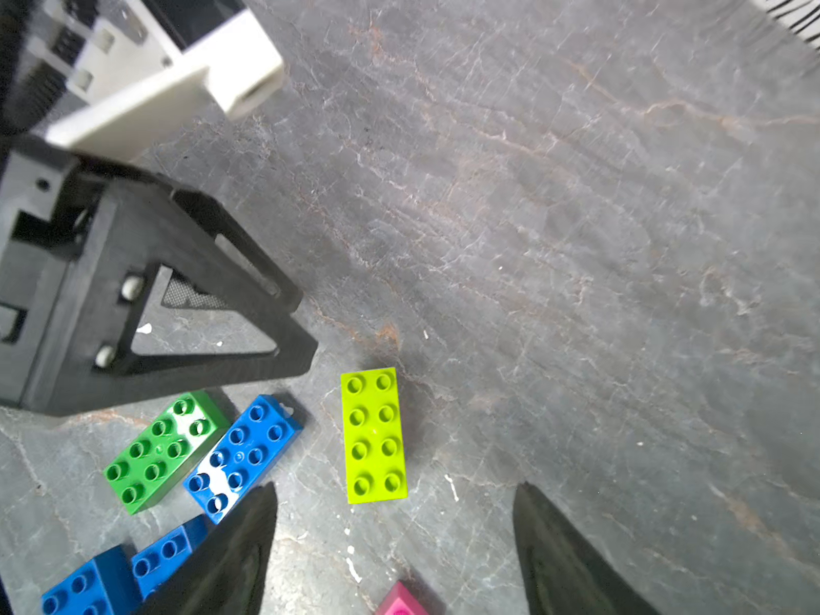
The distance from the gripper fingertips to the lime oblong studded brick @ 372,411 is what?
9.6 cm away.
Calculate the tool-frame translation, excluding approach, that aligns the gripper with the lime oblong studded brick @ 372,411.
Move the gripper 1.5 cm to the left and 4.5 cm down.
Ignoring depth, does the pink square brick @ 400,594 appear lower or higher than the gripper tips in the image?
In the image, the pink square brick @ 400,594 appears lower than the gripper tips.
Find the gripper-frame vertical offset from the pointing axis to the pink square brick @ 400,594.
The TCP, moving up or down in the gripper's own frame to center on the pink square brick @ 400,594, needs to go 12.8 cm down.
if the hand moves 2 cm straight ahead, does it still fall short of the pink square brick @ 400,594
yes
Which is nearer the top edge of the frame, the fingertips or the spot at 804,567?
The fingertips are nearer the top of the frame than the spot at 804,567.
